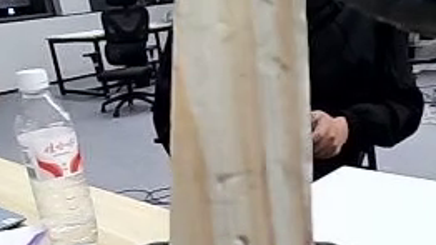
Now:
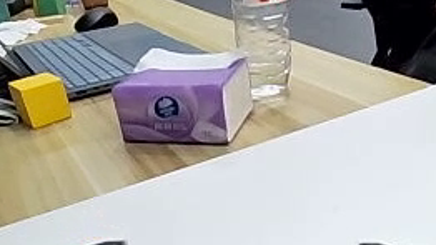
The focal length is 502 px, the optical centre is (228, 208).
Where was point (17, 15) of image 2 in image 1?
out of view
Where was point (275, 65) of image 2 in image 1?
[82, 228]
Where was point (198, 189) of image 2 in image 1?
out of view
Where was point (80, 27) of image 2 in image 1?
out of view
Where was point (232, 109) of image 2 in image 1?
out of view
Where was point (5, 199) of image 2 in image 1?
out of view
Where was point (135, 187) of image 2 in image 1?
out of view
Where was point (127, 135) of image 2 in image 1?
out of view
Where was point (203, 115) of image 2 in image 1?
out of view
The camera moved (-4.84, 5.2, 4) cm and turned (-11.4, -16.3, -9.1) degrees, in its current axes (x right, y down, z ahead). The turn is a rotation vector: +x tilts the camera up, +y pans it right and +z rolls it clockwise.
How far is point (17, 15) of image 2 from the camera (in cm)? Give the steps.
Match in image 1: out of view, so can't triangulate
Estimated depth ≈ 115.3 cm
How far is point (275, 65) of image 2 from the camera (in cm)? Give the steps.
Match in image 1: (82, 228)
Lens distortion: small
Corrected for the turn = (82, 228) rotated by (11.4, 16.3, 9.1) degrees = (234, 117)
Shift in y = 117 − 65 = 52 px
Pixels from centre = 117 − 208 = -91 px
Depth = (focal length × move down − pixels from centre × move ahead) ÷ shift = (502 × 5.2 − (-91) × 4) ÷ 52 = (2610.4 − (-364)) ÷ 52 = 2974.4 ÷ 52 = 57.2 cm
